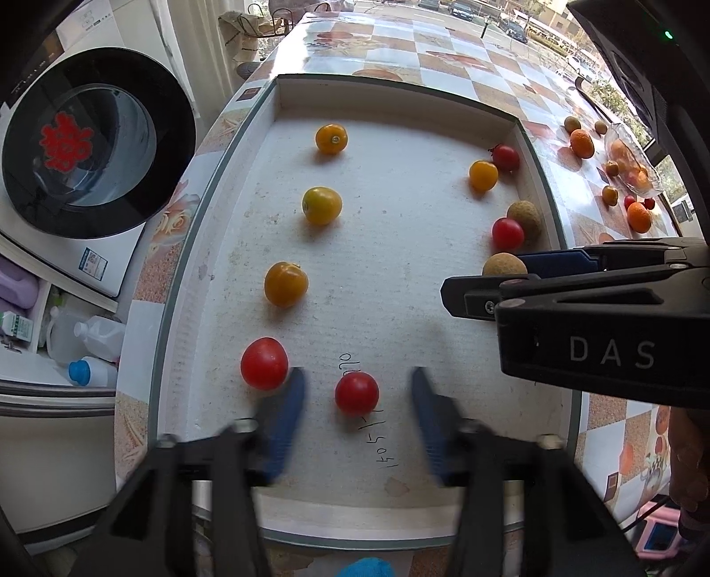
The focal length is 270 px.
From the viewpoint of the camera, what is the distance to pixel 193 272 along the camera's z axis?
121 millimetres

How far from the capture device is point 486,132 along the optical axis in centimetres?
18.7

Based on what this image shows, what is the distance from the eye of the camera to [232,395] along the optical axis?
0.404ft

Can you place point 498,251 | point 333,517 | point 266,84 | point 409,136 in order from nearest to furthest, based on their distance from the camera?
point 333,517 < point 498,251 < point 409,136 < point 266,84

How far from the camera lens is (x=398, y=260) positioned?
0.489 ft

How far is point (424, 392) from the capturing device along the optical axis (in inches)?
3.77

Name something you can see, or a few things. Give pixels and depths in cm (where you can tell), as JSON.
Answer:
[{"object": "red cherry tomato", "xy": [356, 393], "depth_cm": 11.2}, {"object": "glass dish", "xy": [633, 167]}, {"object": "washing machine", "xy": [89, 147]}, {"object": "white foam tray", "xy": [400, 102], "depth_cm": 17.7}]

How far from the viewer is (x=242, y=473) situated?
0.055 metres

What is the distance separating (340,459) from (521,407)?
4.17 inches

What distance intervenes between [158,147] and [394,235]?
20.78 inches

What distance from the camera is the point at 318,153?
6.71 inches

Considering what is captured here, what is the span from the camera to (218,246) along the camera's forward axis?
5.65 inches

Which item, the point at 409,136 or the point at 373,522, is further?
the point at 409,136

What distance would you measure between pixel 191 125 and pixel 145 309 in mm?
425

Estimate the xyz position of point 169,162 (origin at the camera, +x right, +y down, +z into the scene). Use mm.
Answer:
(-379, -284, 400)

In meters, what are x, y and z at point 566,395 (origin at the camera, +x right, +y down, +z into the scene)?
(0.114, 0.050, 0.112)

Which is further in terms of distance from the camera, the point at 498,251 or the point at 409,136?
the point at 409,136

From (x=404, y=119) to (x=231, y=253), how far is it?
17.3 cm
